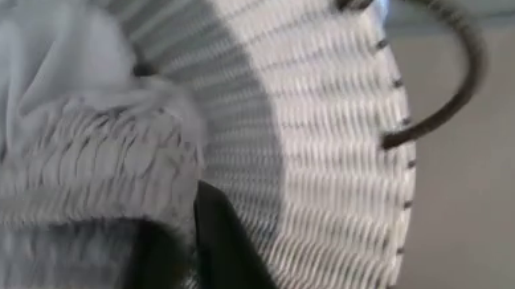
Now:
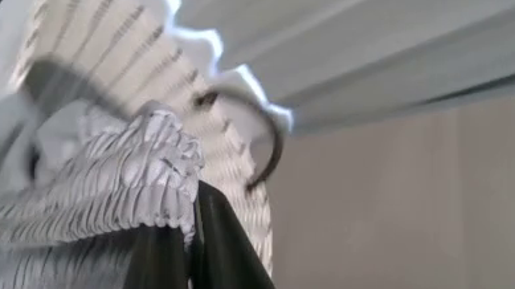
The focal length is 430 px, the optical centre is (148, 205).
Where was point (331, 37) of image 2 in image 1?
out of view
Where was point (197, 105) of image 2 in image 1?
[340, 5]
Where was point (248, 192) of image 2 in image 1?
[382, 151]
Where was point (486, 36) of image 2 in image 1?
out of view
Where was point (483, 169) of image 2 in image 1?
out of view
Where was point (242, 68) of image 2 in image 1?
out of view
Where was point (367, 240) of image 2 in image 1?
[473, 186]
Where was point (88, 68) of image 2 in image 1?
out of view
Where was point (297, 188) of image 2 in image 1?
hidden
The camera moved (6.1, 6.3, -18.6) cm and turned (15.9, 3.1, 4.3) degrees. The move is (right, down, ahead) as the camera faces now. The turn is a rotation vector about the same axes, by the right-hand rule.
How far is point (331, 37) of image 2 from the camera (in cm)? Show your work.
Same point in image 1: out of view, so can't triangulate
Depth by eye ≈ 114.9 cm
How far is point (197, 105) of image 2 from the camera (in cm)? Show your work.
Same point in image 1: (340, 5)
Lens distortion: small
Corrected for the turn = (340, 5) rotated by (-15.9, -3.1, -4.3) degrees = (288, 128)
Parallax in x = 288 - 197 = 91 px
Pixels from centre = 288 - 148 = 140 px
Depth = (focal length × move right - pixels from centre × move ahead) / parallax = (430 × 6.1 - 140 × (-18.6)) / 91 = (2623 - (-2604)) / 91 = 5227 / 91 = 57.4 cm
